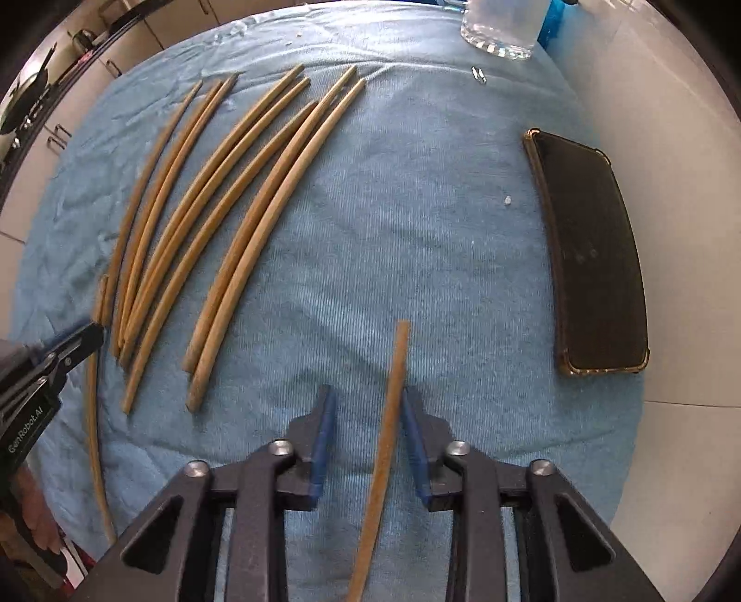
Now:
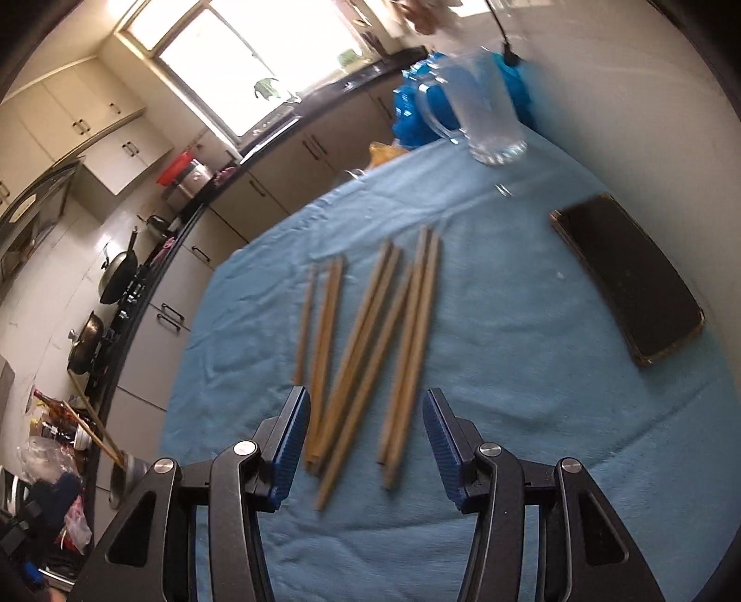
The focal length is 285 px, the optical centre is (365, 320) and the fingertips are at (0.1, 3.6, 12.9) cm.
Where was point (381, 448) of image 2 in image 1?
[189, 350]
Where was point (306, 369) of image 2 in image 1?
[137, 215]
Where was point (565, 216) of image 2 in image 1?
[545, 141]
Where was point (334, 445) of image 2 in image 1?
[141, 331]
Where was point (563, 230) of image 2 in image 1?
[536, 154]
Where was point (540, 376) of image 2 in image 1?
[427, 322]
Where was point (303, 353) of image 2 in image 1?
[140, 192]
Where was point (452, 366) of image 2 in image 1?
[306, 255]
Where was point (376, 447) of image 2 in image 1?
[185, 347]
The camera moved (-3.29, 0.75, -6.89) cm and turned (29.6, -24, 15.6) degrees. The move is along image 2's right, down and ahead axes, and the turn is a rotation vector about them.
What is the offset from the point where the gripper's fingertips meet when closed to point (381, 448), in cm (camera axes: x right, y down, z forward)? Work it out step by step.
Same point in image 1: (189, 350)
Lens distortion: significant, but it mostly cancels in the depth
With the camera's turn undone = (189, 350) rotated by (-29.6, 24, -15.6) degrees = (341, 543)
Shift in y = 543 − 448 = 95 px
Pixels from centre = 543 − 320 = 223 px
Depth = (focal length × move down − pixels from centre × move ahead) ÷ shift = (285 × 0.75 − 223 × (-6.89)) ÷ 95 = (213.75 − (-1536.47)) ÷ 95 = 1750.22 ÷ 95 = 18.4 cm
Right of the camera ≈ 1.1 cm
Down from the camera ≈ 8.9 cm
Offset = (right, down, depth) − fingertips = (1.1, 8.9, 18.4) − (0.1, 3.6, 12.9) = (1.0, 5.3, 5.5) cm
Would the fingertips close on that exact spot? no
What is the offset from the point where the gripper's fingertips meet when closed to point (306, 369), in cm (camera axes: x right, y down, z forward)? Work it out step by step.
Same point in image 1: (137, 215)
Lens distortion: too large to triangulate
Estimated depth ≈ 28.1 cm
Right of the camera ≈ -5.9 cm
Down from the camera ≈ 5.0 cm
Offset = (right, down, depth) − fingertips = (-5.9, 5.0, 28.1) − (0.1, 3.6, 12.9) = (-6.0, 1.4, 15.2) cm
Would the fingertips close on that exact spot? no
